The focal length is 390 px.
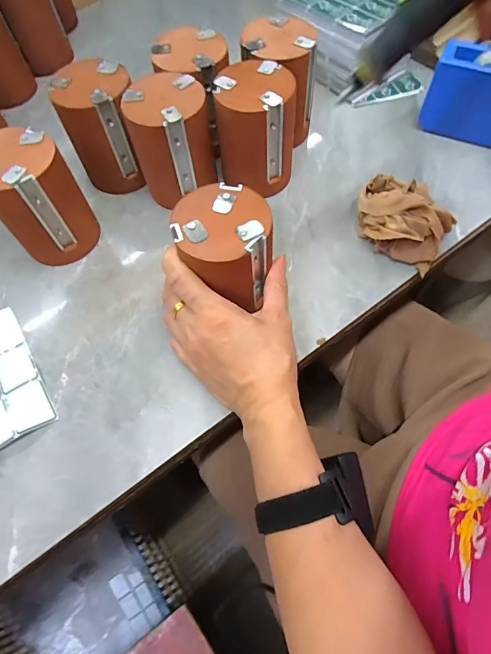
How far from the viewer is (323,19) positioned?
1.621 feet

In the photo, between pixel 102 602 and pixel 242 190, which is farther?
pixel 102 602

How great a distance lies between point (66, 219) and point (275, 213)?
0.697 ft

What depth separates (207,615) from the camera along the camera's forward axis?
78.9 cm

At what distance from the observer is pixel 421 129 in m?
0.497

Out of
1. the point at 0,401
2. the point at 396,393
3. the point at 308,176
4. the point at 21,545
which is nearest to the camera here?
the point at 21,545

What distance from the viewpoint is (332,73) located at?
0.525m

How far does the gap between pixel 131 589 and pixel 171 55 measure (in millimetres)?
892

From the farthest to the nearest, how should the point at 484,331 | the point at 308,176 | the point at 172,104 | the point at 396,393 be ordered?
the point at 484,331 > the point at 308,176 > the point at 396,393 > the point at 172,104

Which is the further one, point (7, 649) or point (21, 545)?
point (7, 649)

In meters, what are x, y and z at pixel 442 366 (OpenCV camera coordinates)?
(0.216, 0.044, 0.418)

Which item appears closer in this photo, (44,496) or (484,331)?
(44,496)

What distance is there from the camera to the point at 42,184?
346mm

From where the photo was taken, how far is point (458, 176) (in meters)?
0.463

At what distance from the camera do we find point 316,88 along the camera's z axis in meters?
0.554

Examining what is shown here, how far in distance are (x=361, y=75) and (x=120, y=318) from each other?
0.908 feet

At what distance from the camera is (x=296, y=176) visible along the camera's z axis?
0.467 m

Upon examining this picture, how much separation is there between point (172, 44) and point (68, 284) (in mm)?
264

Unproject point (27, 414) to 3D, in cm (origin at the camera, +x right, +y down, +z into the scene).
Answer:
(-18.9, 7.7, 33.6)

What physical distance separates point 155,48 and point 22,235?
0.230m

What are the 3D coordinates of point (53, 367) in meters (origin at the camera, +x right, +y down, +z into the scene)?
(-0.177, 0.039, 0.360)

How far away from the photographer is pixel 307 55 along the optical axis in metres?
0.404

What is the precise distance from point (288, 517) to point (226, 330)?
140 mm
